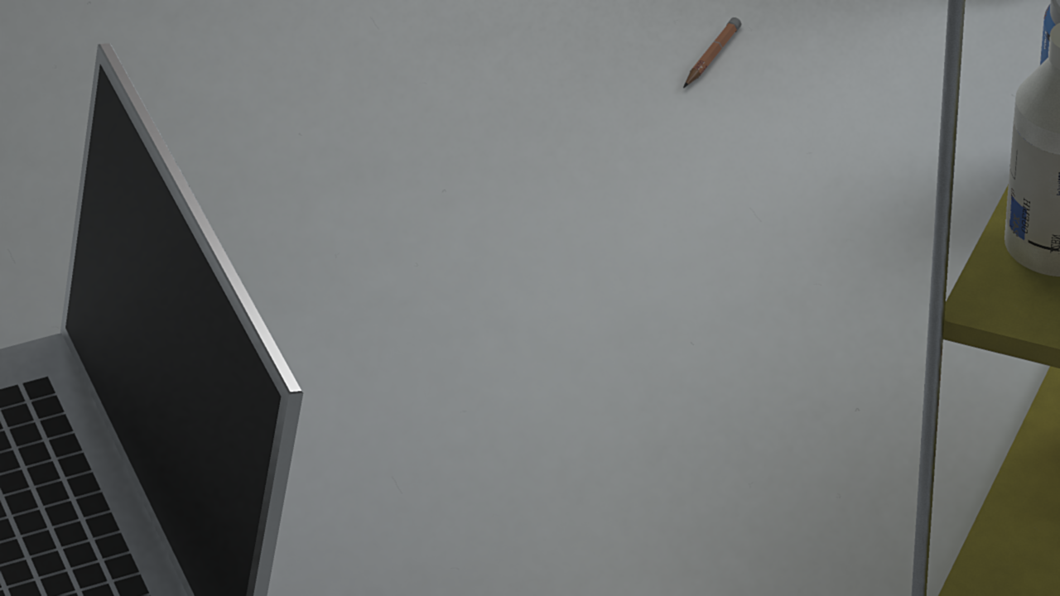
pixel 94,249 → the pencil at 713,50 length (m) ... 0.51
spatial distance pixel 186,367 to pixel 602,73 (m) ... 0.54
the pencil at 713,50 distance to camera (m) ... 2.45
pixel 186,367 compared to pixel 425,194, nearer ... pixel 186,367
